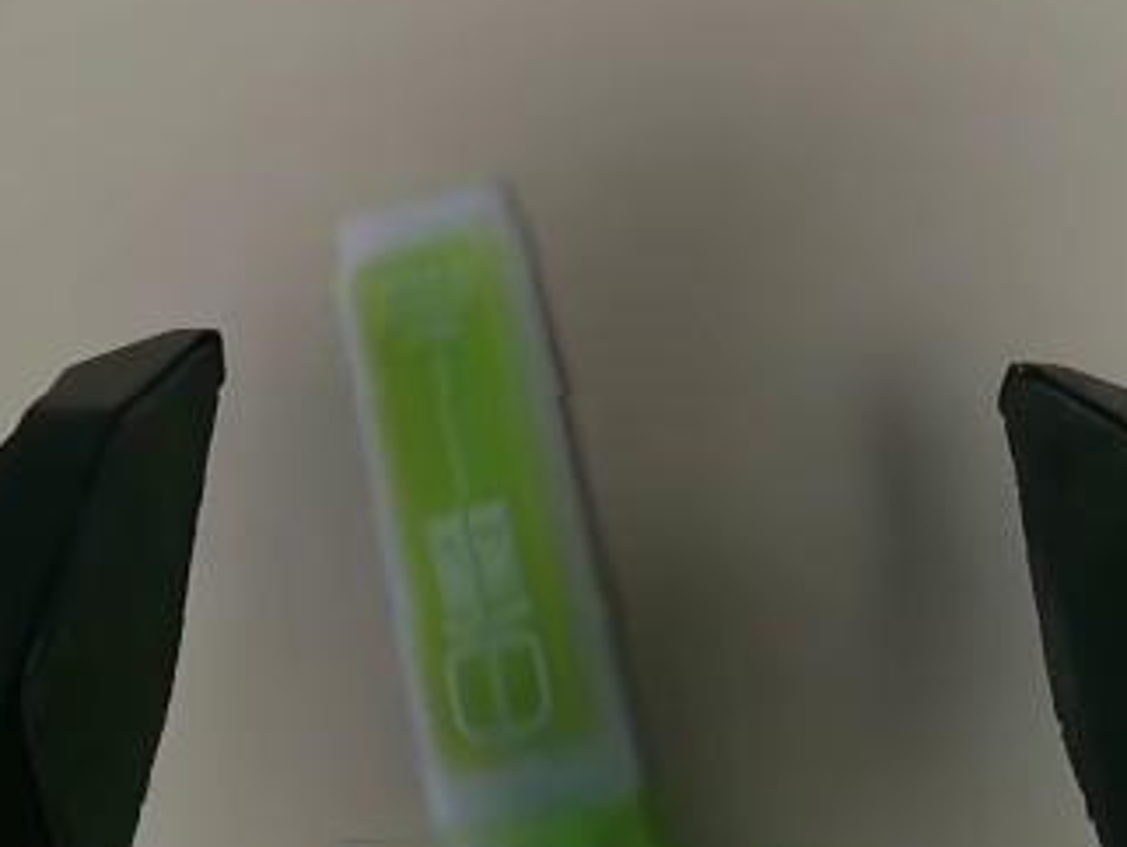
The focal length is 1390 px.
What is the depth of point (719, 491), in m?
0.17
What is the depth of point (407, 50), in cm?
18.9
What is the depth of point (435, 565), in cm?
16.5
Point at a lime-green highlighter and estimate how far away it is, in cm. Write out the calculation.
Pixel: (530, 757)
Edges: (393, 598), (594, 552)
Size in the image = sqrt((594 - 393)**2 + (598 - 552)**2) = 206 px
True size ~ 2.5 cm
Depth = focal length * true size / size in the image = 1390 * 2.5 / 206 = 16.9 cm
